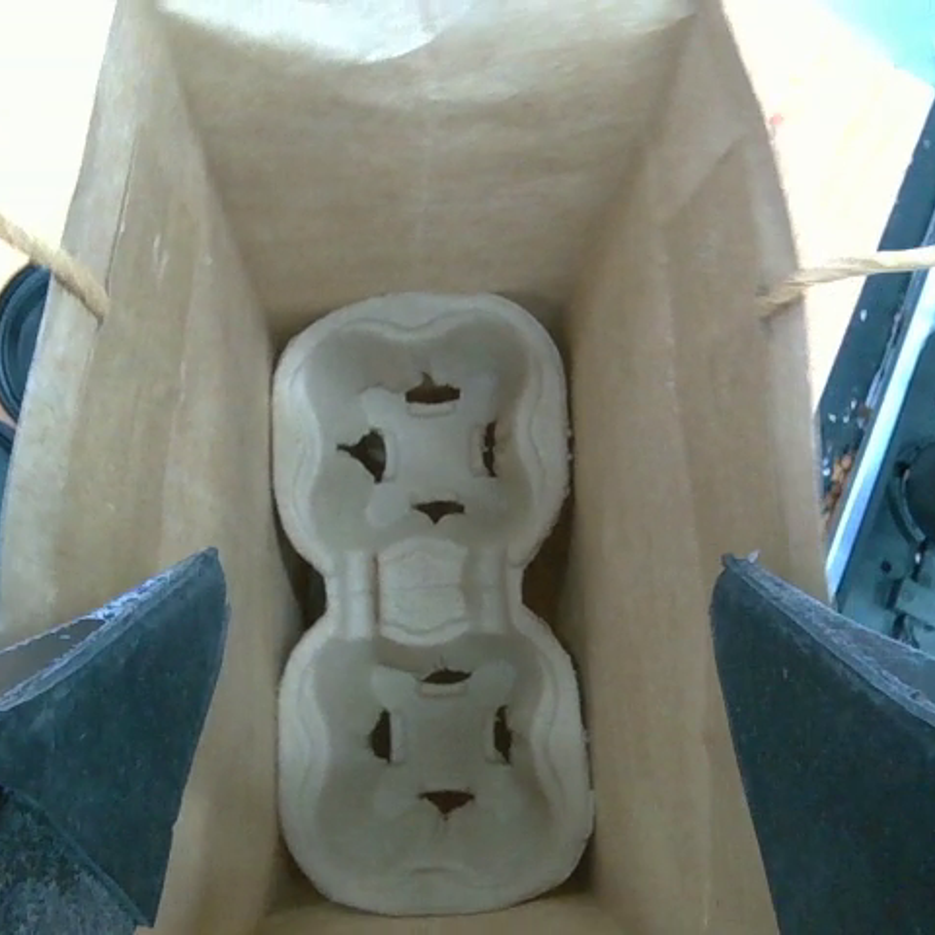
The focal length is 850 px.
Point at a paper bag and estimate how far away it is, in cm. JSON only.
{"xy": [355, 150], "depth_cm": 22.4}
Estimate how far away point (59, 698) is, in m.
0.088
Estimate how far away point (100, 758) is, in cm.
9.8
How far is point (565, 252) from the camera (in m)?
0.269
